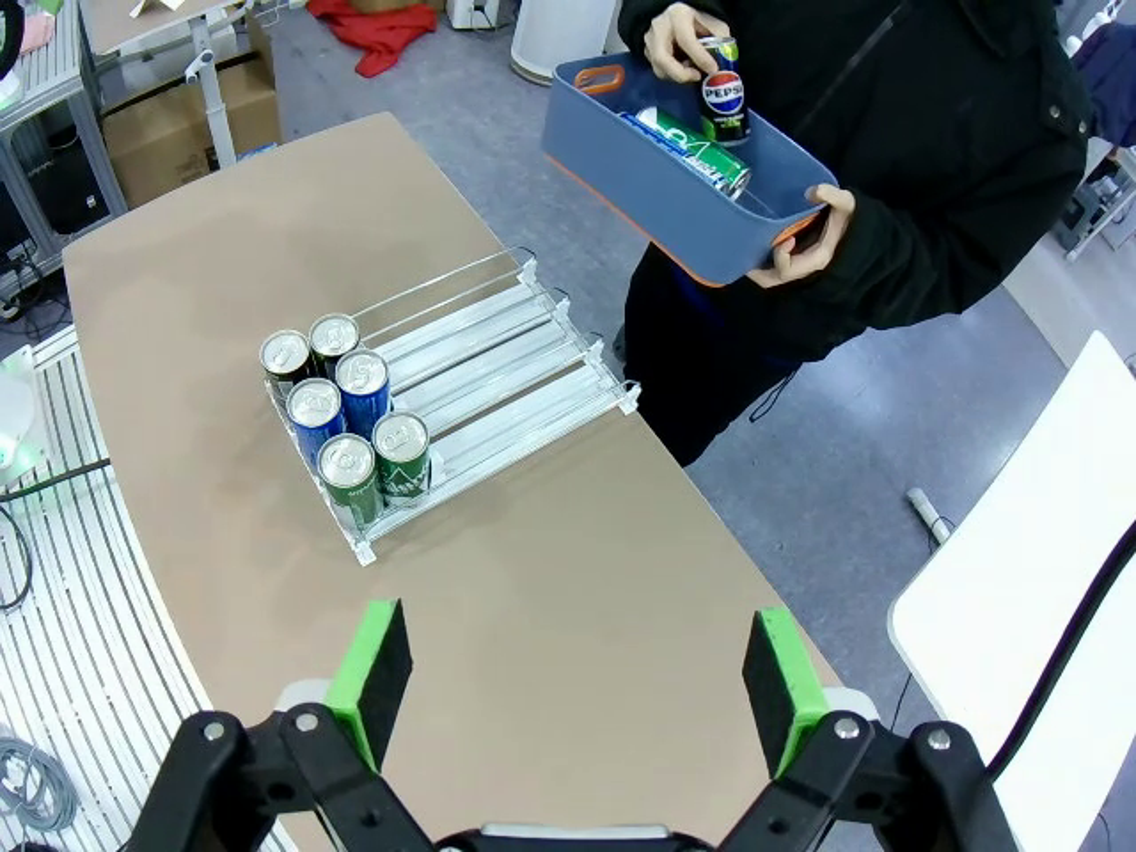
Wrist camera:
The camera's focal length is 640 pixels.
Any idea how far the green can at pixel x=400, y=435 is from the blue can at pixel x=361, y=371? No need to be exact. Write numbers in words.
Seventy-eight millimetres

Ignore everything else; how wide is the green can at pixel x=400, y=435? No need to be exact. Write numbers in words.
Forty-six millimetres

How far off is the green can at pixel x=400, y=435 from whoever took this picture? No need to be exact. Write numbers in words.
Five hundred sixty-five millimetres

